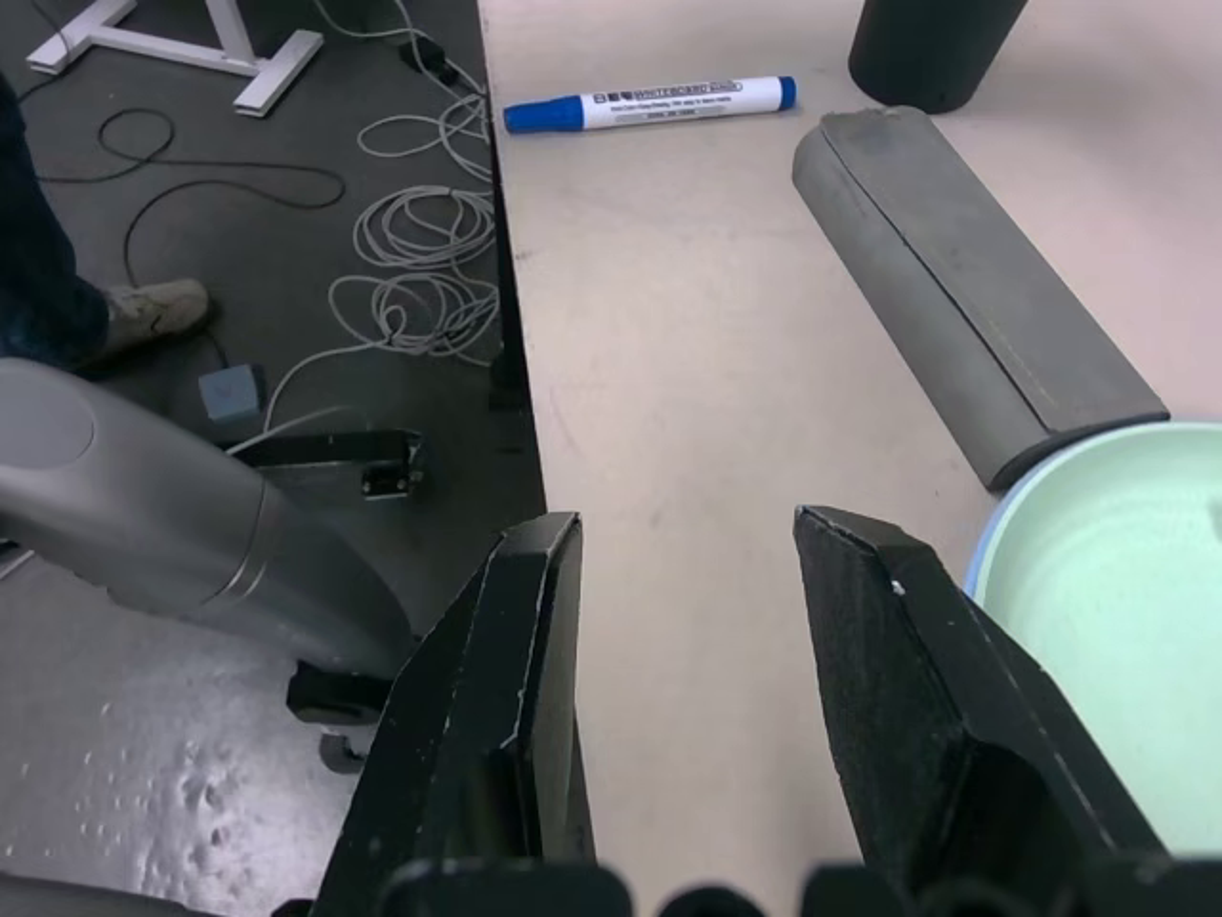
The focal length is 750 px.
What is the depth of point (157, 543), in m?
0.413
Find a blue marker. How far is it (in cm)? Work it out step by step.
Position in the image: (766, 94)
Edge pixels: (504, 120), (795, 91)
Size in pixels = sqrt((795 - 504)^2 + (120 - 91)^2) = 292 px
Real size ≈ 11.1 cm
Depth = focal length * real size / size in pixels = 750 * 11.1 / 292 = 28.5 cm
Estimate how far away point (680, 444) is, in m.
0.210
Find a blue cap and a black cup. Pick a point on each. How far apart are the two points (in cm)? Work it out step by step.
Blue cap: pixel (562, 113), depth ≈ 26.9 cm
Black cup: pixel (923, 56), depth ≈ 28.1 cm
Gap across the image ≈ 13.8 cm
Depth gap = 28.1 - 26.9 = 1.2 cm
Total distance = sqrt(gap across the image^2 + depth gap^2) = sqrt(13.8^2 + 1.2^2) = 13.9 cm
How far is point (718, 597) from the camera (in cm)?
18.7
